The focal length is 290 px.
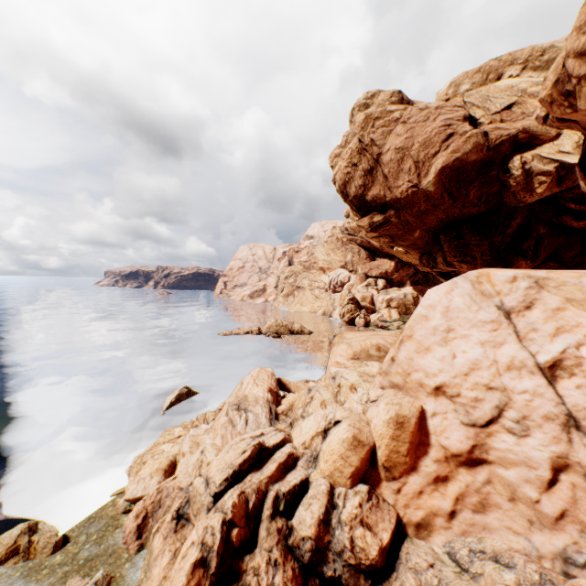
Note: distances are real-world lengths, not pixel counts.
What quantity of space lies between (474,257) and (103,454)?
138ft

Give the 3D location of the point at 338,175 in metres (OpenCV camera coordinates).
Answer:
(6.41, -16.63, 41.41)

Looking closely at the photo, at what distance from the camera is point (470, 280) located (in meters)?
9.17

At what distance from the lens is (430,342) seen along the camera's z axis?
8977 millimetres

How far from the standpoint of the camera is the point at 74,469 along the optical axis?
15.5 meters

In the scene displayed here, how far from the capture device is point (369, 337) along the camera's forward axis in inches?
509

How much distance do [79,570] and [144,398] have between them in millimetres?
15789

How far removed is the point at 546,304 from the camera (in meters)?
8.15

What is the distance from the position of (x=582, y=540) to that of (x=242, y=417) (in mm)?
10214

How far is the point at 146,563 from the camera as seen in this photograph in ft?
29.6

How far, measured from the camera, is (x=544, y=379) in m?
7.70

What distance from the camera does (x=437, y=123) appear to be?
31875mm

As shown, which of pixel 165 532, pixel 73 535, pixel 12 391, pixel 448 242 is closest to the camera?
pixel 165 532

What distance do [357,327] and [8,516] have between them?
59.2m

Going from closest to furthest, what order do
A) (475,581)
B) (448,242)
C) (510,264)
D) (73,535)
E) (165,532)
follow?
(475,581), (165,532), (73,535), (510,264), (448,242)

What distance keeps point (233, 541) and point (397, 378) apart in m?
6.37

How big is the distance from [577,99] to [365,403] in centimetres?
1101

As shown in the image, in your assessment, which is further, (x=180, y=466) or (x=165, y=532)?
(x=180, y=466)

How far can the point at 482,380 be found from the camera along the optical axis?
830 cm

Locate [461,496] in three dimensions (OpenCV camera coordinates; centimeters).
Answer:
(468, 564, 811)

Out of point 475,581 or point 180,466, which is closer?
point 475,581

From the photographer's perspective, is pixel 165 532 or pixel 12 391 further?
pixel 12 391

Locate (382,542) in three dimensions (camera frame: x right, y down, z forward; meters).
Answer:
(2.34, 6.54, 7.68)
